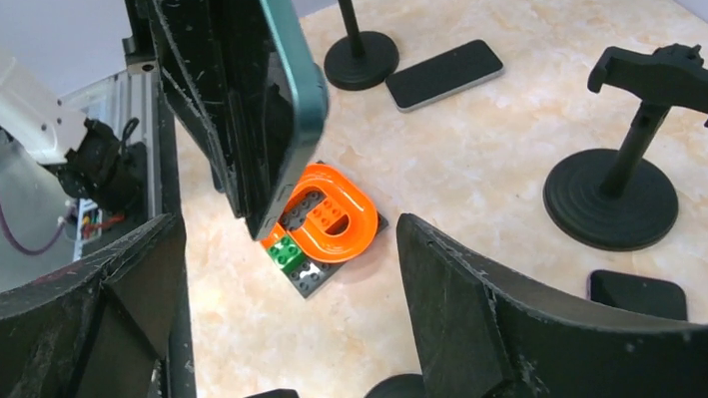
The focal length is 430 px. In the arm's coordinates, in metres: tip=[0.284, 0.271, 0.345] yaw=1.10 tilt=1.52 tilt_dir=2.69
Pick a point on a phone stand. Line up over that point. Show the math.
Phone stand: pixel (609, 195)
Where the gripper would land: (288, 223)
Gap right in the picture ≈ 0.237 m
Gap up in the picture ≈ 0.153 m
Picture right, in the arm's axes = (cos(yaw), sin(yaw)) = (cos(1.10), sin(1.10)) = (0.454, 0.891)
Picture up, in the arm's axes = (-sin(yaw), cos(yaw)) = (-0.891, 0.454)
Move = gap right × picture right + gap up × picture up = 0.237 × (0.454, 0.891) + 0.153 × (-0.891, 0.454) = (-0.029, 0.281) m
Target = tip + move = (0.284, 0.271) + (-0.029, 0.281) = (0.255, 0.552) m
Distance to move = √((-0.029)² + 0.281²) = 0.282 m
Lined up before the move (within 0.02 m)? 0.282 ≥ 0.02, so no
